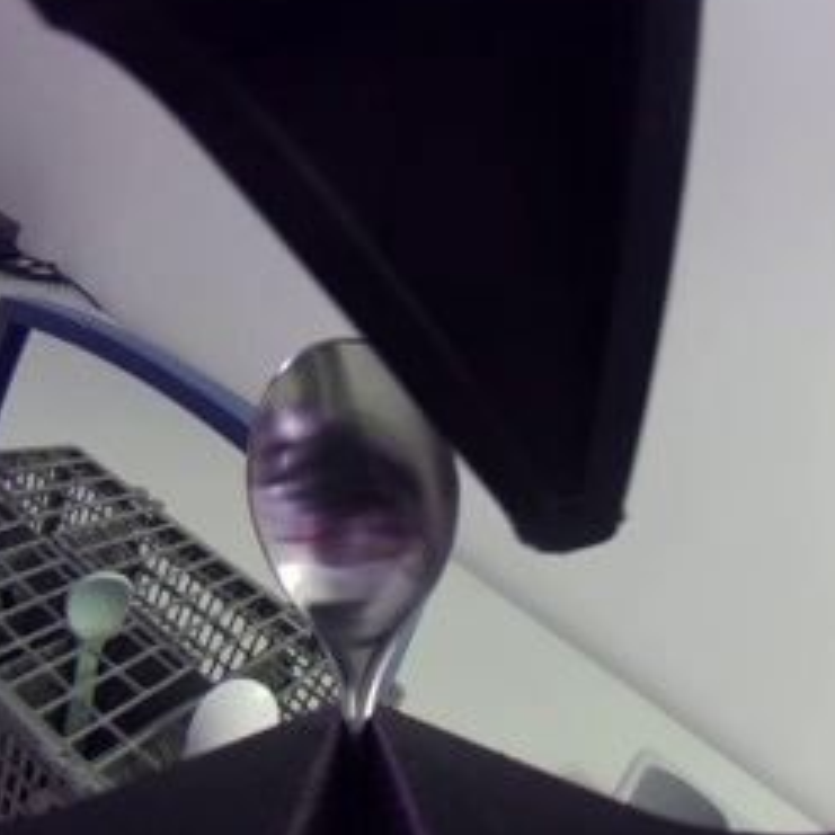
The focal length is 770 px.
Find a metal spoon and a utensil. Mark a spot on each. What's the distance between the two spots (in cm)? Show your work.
Metal spoon: at (346, 451), depth: about 9.9 cm
Utensil: at (241, 711), depth: about 22.9 cm
Offset across the image: about 7.6 cm
Depth offset = 22.9 - 9.9 = 13.0 cm
Distance = sqrt(offset across the image^2 + depth offset^2) = sqrt(7.6^2 + 13.0^2) = 15.1 cm
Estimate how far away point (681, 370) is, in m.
0.643
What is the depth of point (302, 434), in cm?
10.0
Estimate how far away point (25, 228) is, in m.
1.051
